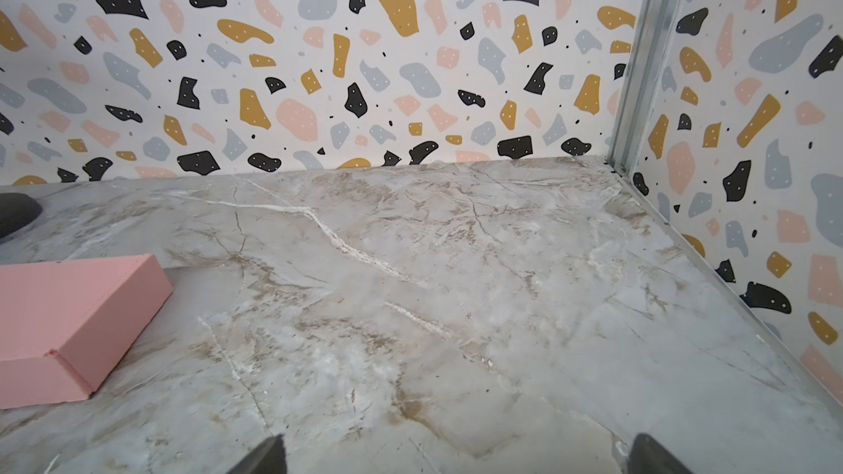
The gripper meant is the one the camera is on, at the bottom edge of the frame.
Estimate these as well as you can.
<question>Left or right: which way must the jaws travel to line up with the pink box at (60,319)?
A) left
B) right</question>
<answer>A</answer>
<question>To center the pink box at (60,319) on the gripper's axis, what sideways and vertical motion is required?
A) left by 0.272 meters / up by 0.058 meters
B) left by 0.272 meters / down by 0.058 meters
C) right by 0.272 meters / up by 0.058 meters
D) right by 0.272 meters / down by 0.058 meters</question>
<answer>B</answer>
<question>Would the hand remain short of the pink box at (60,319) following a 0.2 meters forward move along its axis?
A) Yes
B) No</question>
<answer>B</answer>
